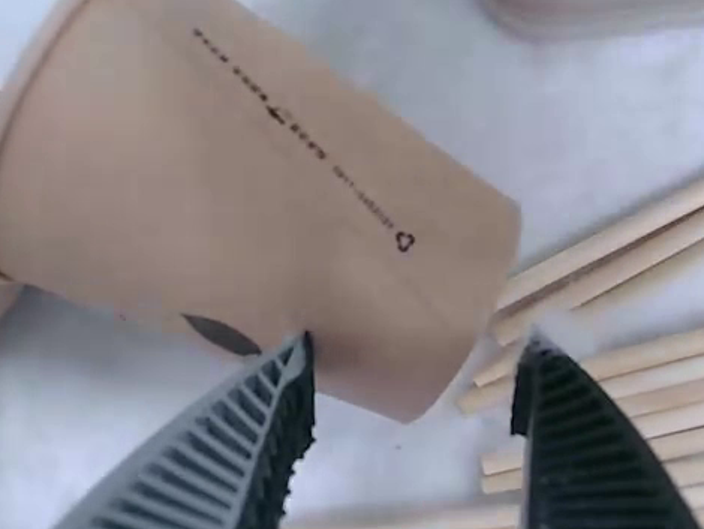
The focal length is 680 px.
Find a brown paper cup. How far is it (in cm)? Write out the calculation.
Location: (171, 161)
Edges: (19, 63), (443, 386)
Apparent size = √((443 - 19)² + (386 - 63)²) = 533 px
Actual size ≈ 8.9 cm
Depth = focal length · actual size / apparent size = 680 · 8.9 / 533 = 11.4 cm
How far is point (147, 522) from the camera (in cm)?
8.4
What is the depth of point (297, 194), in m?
0.116
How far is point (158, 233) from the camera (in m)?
0.114
